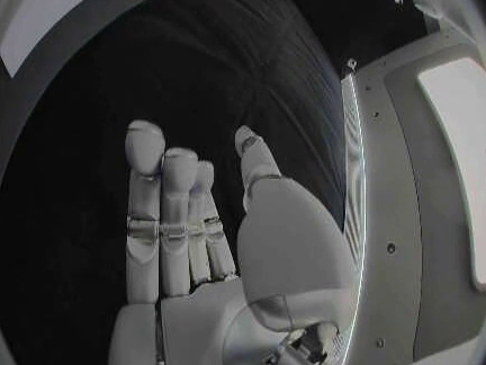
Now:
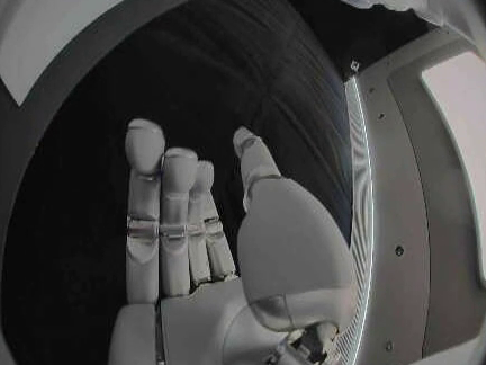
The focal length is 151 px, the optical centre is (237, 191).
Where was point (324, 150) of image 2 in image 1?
[318, 145]
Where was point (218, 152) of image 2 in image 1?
[210, 143]
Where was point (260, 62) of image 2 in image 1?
[255, 54]
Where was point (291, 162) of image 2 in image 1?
[285, 156]
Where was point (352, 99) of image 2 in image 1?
[348, 97]
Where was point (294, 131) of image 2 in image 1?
[288, 124]
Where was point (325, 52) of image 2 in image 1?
[322, 48]
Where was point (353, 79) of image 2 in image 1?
[350, 77]
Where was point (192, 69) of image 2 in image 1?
[186, 58]
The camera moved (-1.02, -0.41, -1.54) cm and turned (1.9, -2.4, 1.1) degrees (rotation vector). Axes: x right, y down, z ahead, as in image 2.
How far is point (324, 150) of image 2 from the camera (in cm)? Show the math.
In image 1: (318, 145)
Lens distortion: too large to triangulate
Estimated depth ≈ 113.8 cm
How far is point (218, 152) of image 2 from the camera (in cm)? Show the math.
In image 1: (210, 143)
Lens distortion: too large to triangulate
Estimated depth ≈ 65.9 cm
